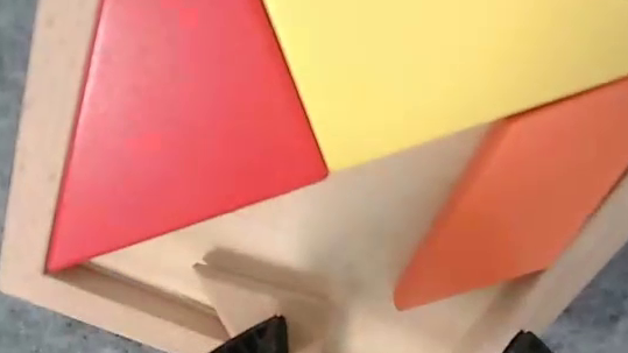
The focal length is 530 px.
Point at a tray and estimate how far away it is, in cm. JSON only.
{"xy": [41, 262], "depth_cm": 12.3}
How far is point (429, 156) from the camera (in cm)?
11.2
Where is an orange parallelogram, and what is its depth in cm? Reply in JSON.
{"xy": [533, 192], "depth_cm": 11.0}
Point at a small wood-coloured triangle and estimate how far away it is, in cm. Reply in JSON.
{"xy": [269, 310], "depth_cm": 13.2}
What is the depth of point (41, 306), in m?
0.140
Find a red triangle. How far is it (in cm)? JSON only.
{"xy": [182, 122], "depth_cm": 10.5}
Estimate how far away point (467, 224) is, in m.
0.115
